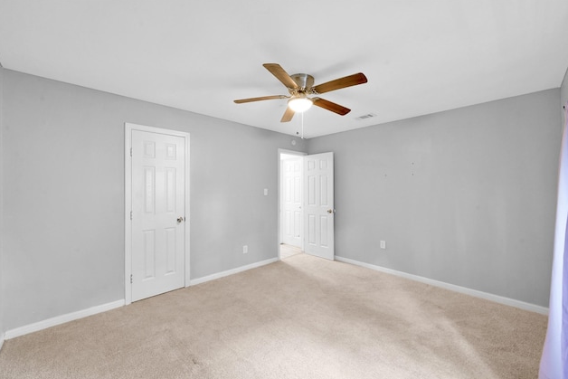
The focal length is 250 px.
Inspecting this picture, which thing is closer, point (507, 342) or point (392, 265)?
point (507, 342)

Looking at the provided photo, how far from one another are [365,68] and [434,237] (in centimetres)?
263

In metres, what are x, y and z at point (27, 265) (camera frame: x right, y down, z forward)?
(-2.41, 0.71, 2.39)

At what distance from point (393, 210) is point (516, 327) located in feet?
6.36

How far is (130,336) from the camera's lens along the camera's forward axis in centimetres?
233

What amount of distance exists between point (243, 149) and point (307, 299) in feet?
8.15

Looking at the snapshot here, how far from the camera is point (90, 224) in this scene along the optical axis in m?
2.74

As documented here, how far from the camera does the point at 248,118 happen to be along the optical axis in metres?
3.86

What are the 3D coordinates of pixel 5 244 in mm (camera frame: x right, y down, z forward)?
(-2507, 497, 2293)

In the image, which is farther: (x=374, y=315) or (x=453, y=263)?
(x=453, y=263)

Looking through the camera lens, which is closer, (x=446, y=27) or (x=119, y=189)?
(x=446, y=27)

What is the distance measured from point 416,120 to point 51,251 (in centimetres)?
474

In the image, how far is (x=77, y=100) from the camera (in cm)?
266

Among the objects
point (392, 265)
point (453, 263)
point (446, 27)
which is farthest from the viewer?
point (392, 265)

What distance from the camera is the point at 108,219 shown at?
286cm

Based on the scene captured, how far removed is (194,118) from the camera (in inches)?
142

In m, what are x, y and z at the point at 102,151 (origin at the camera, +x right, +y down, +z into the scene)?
(-2.02, -0.42, 2.82)

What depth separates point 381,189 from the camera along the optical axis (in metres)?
4.17

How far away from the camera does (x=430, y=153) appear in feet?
11.9

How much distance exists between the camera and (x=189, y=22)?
167 cm

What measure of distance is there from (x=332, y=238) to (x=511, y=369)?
9.89ft

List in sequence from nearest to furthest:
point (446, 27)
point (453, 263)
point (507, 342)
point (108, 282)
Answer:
point (446, 27)
point (507, 342)
point (108, 282)
point (453, 263)

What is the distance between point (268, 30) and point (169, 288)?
3.21 m
